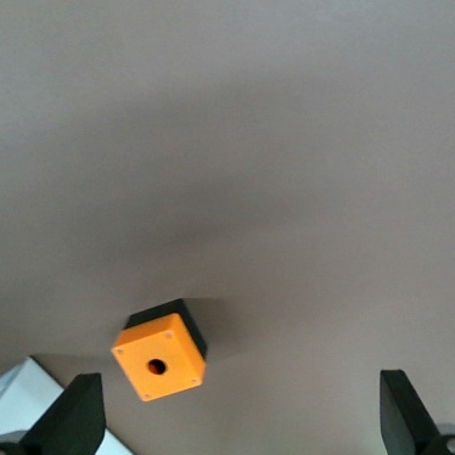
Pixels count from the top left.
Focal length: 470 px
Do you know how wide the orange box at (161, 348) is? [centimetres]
9.3 centimetres
